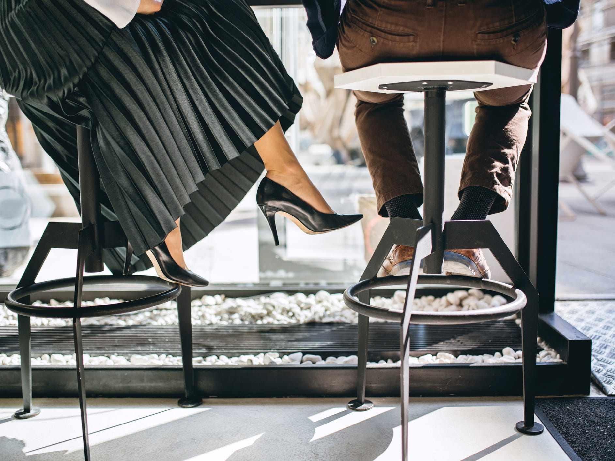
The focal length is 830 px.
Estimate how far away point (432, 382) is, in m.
1.919
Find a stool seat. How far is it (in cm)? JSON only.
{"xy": [436, 73], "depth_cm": 144.3}
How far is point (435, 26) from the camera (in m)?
1.475
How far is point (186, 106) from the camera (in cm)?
170.2
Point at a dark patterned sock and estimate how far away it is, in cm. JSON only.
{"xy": [474, 203], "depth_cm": 164.4}
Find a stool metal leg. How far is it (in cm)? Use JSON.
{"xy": [528, 315], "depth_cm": 164.2}
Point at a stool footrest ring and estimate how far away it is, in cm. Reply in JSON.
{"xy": [437, 316], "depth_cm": 151.4}
